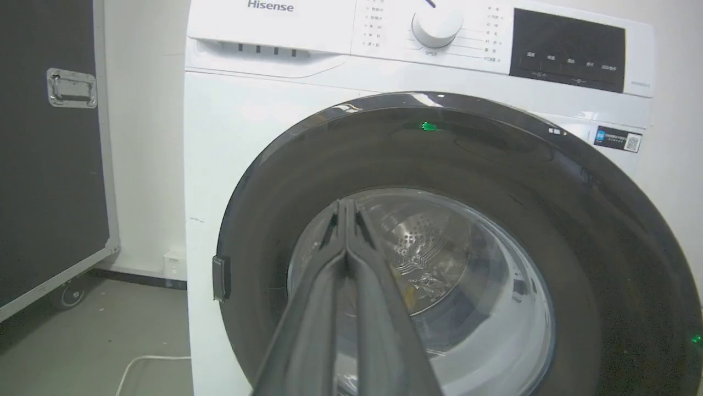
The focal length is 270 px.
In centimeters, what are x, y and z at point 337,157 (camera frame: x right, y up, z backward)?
(-1.2, 3.8, -29.6)

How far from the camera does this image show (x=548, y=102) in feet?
1.066

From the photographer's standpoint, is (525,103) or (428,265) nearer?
(525,103)

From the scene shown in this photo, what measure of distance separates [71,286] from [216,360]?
0.855 meters

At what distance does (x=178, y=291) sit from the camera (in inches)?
40.66

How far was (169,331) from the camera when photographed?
0.837m

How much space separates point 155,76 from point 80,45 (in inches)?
7.64

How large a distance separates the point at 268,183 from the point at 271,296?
6.45 inches

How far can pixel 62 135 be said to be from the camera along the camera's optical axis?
0.723 m

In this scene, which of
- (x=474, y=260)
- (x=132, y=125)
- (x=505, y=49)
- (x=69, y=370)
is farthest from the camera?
(x=132, y=125)

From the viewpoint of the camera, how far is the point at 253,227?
34.6 centimetres

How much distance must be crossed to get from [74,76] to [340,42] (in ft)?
2.899

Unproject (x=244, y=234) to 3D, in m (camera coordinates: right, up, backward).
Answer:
(-0.133, -0.054, -0.346)

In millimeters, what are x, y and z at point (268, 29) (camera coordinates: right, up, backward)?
(-95, 195, -318)

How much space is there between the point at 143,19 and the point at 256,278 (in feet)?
3.062

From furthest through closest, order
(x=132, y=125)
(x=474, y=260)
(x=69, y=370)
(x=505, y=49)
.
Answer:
(x=132, y=125)
(x=69, y=370)
(x=474, y=260)
(x=505, y=49)

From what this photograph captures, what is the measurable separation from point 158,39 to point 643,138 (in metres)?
1.163

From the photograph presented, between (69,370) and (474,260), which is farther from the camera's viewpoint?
(69,370)

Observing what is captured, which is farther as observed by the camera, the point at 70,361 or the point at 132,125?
the point at 132,125

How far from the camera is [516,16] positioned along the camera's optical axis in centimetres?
31.0

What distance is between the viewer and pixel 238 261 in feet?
1.158

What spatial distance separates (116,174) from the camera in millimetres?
926

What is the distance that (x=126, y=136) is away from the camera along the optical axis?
89.0cm
